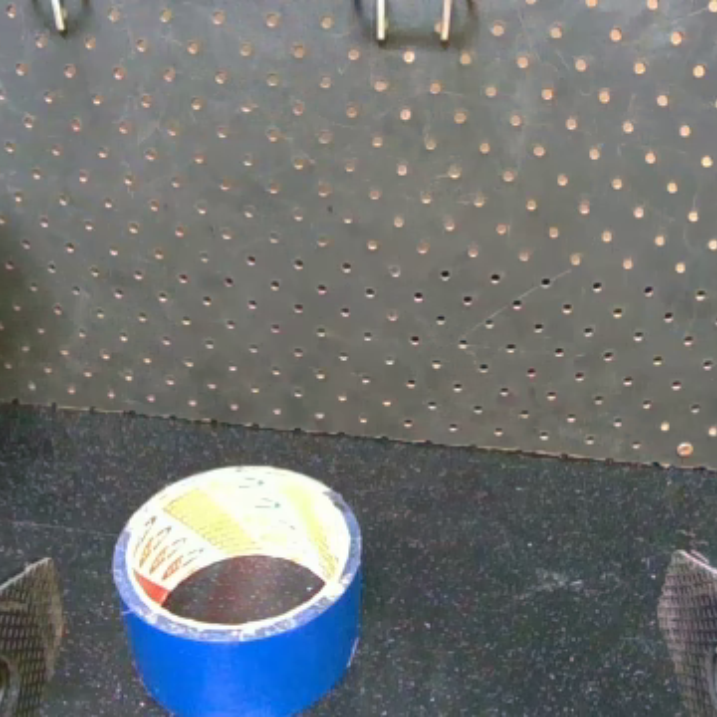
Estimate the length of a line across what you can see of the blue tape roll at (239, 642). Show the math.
Actual size ≈ 8.3 cm
Opposite edges: (118, 591), (361, 591)
Size in pixels = 361 - 118 = 243 px
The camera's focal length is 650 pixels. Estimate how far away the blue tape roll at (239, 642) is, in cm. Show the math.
Distance = focal length * actual size / size in pixels = 650 * 8.3 / 243 = 22.2 cm
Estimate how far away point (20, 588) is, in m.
0.086
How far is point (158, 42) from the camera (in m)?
0.312
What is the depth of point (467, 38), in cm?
28.7
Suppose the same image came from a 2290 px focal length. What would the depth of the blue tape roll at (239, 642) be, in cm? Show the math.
Distance = focal length * actual size / size in pixels = 2290 * 8.3 / 243 = 78.2 cm
